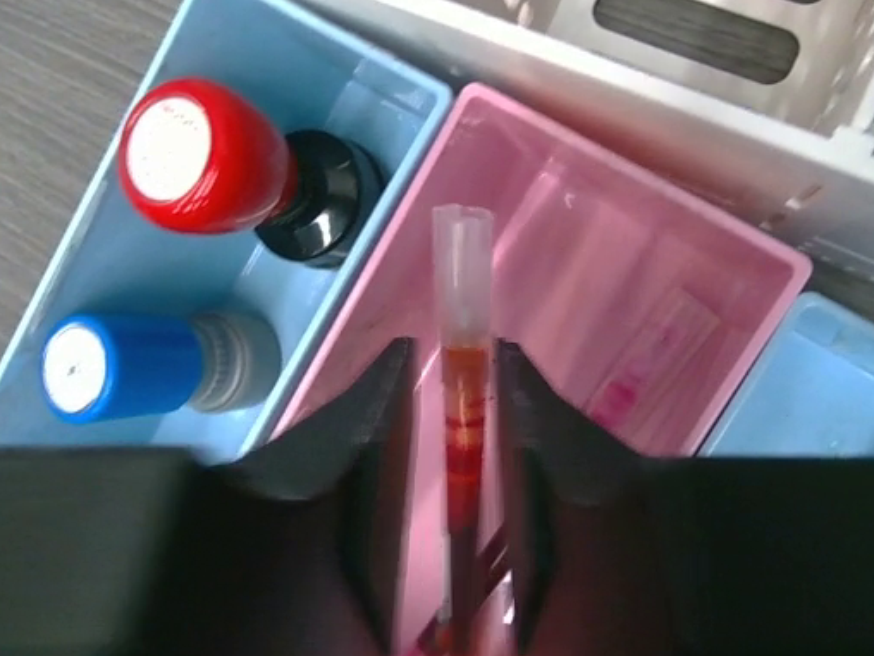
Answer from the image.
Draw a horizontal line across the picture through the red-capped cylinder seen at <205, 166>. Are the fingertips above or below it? Below
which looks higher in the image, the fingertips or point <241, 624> The fingertips
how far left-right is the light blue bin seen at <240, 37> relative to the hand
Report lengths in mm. Left by 55 millimetres
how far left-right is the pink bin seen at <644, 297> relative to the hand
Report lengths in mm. Right by 53 millimetres
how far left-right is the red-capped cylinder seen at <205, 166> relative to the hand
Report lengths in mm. Left by 53 millimetres
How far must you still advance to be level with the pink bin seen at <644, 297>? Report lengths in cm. 3.5 centimetres
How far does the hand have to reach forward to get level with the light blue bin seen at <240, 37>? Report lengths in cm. 7.6 centimetres
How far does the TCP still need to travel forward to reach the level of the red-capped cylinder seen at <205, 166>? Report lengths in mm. 29 millimetres
